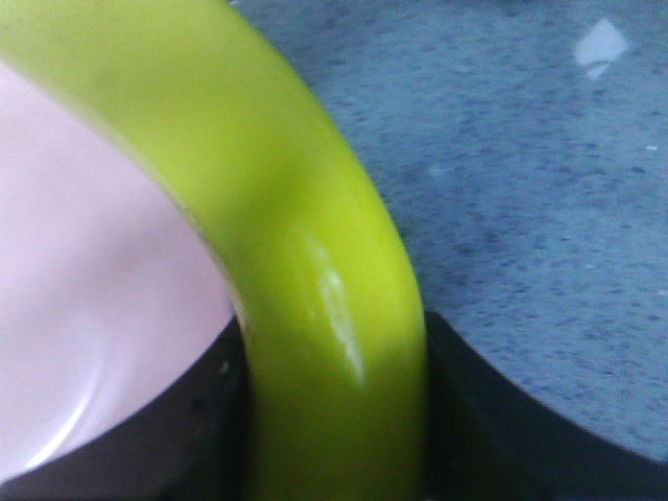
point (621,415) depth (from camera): 21 cm
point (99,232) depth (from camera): 17 cm
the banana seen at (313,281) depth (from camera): 9 cm
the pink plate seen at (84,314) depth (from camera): 17 cm
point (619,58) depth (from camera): 21 cm
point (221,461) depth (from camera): 7 cm
